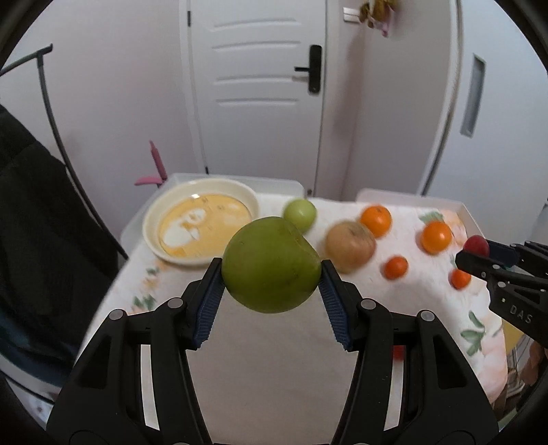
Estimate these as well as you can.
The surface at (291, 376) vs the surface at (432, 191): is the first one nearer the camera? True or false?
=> true
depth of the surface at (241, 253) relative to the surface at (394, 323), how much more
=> 0.030 meters
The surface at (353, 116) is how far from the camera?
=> 1.038 meters
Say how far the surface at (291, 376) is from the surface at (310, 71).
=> 1.166 meters
